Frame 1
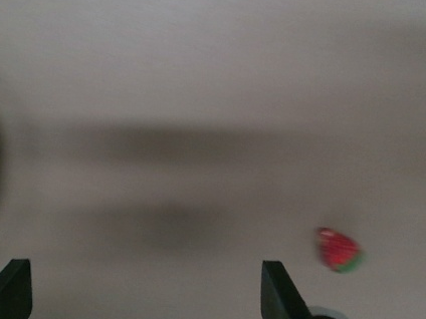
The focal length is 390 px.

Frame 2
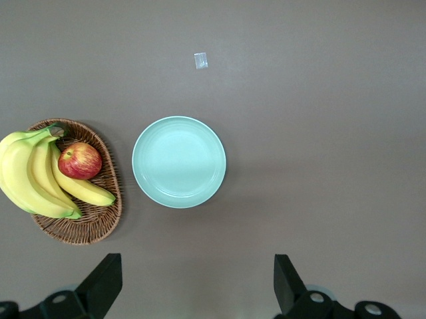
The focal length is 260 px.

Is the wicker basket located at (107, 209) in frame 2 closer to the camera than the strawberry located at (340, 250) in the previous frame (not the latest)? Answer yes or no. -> no
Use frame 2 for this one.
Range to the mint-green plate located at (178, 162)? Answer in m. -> 0.563 m
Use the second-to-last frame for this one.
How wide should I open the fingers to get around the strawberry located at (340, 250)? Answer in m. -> 0.041 m
